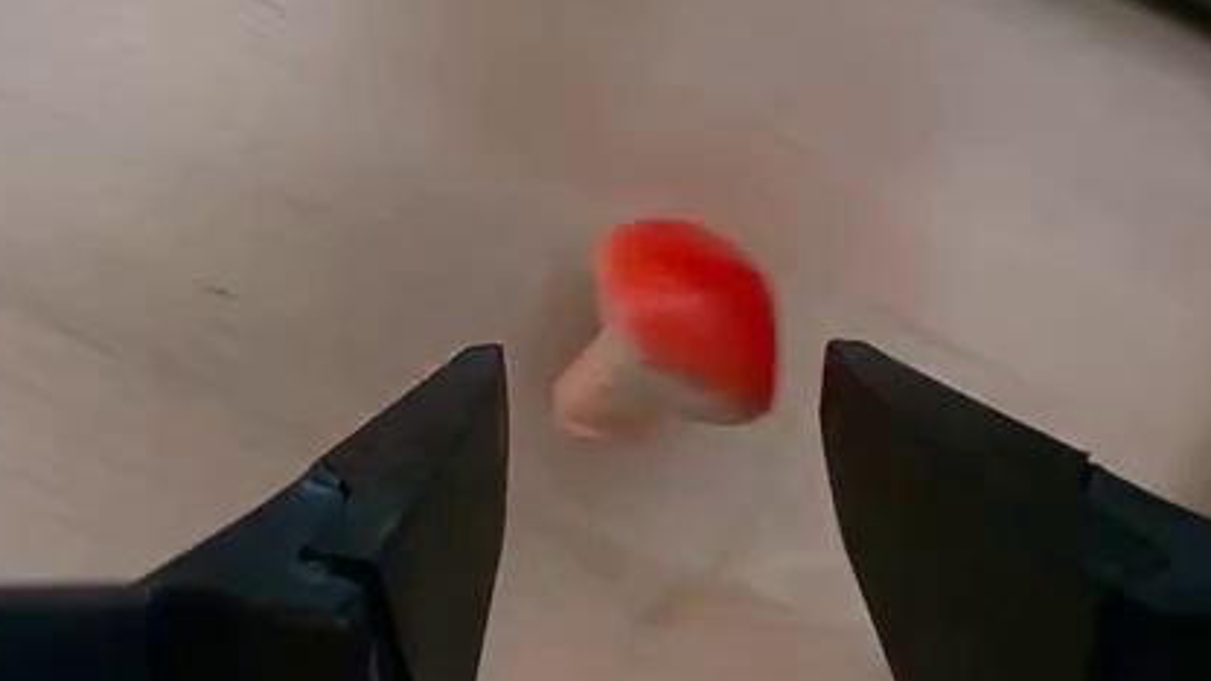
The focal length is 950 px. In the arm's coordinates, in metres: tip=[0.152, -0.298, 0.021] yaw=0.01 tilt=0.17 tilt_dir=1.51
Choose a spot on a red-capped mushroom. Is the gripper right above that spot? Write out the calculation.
Red-capped mushroom: at (685, 330)
Going straight down, the gripper lands at: (642, 357)
Gap right in the picture ~ 0.006 m
Gap up in the picture ~ 0.004 m
Picture right, in the arm's axes = (cos(yaw), sin(yaw)) = (cos(0.01), sin(0.01)) = (1.000, 0.010)
Picture up, in the arm's axes = (-sin(yaw), cos(yaw)) = (-0.010, 1.000)
Move = gap right * picture right + gap up * picture up = 0.006 * (1.000, 0.010) + 0.004 * (-0.010, 1.000) = (0.006, 0.004) m
Goal = tip + move = (0.152, -0.298) + (0.006, 0.004) = (0.158, -0.294) m
Length of the move = sqrt(0.006**2 + 0.004**2) = 0.007 m
Lined up (within 0.02 m)? 0.007 < 0.02, so yes
